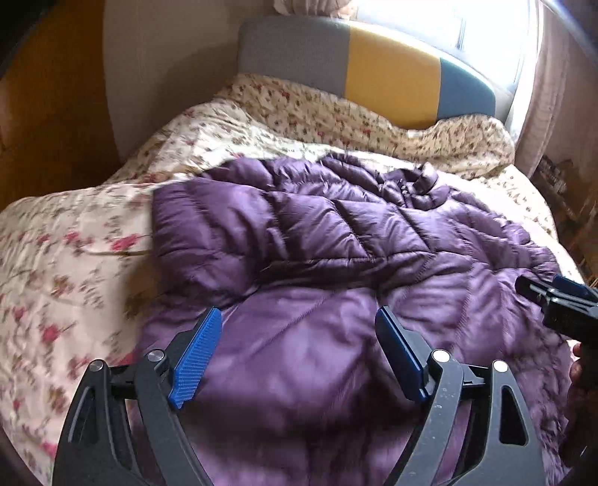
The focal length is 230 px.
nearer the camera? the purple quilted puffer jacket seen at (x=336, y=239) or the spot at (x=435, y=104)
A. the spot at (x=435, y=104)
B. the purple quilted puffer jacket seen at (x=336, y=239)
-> B.
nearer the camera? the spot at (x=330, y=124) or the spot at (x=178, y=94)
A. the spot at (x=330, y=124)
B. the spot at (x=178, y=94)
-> A.
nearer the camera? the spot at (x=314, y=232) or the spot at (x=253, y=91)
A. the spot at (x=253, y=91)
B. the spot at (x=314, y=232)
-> B.
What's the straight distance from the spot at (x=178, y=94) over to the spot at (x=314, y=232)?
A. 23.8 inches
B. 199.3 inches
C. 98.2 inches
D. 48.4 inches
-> D.
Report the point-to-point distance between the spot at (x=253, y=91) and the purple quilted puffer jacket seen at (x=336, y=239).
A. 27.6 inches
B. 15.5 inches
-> A.
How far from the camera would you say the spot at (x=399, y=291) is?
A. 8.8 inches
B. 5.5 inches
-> B.
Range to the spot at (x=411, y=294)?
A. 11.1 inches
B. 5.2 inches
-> B.
